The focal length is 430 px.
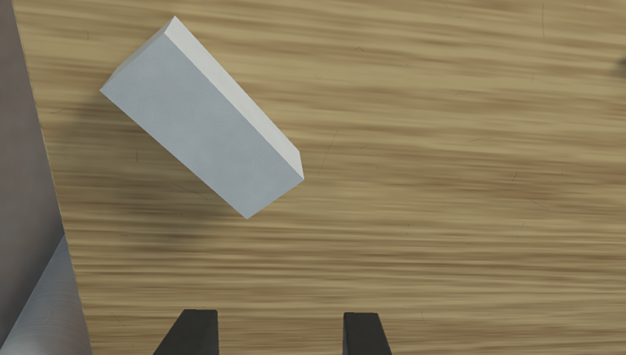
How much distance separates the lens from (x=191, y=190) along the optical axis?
28.5 cm

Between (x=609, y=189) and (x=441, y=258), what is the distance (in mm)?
136

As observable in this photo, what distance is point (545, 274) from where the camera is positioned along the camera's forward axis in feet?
1.229

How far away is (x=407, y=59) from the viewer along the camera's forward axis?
253mm

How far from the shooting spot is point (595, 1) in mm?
247

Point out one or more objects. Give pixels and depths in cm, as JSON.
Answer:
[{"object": "block", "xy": [205, 120], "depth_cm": 22.3}]

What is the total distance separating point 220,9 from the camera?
0.226 metres

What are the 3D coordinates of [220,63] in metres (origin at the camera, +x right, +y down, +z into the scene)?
(-0.052, -0.064, 0.241)

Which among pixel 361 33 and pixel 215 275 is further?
pixel 215 275

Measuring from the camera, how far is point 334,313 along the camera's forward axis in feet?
1.217

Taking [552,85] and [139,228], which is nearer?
[552,85]

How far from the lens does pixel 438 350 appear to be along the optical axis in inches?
16.51

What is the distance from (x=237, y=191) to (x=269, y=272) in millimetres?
108

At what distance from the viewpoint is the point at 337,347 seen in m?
0.397

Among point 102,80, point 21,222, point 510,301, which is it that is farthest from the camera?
point 21,222

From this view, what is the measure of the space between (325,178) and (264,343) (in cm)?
17.9

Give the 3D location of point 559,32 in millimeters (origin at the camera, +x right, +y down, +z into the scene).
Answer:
(146, -86, 255)

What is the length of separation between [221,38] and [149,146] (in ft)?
0.268
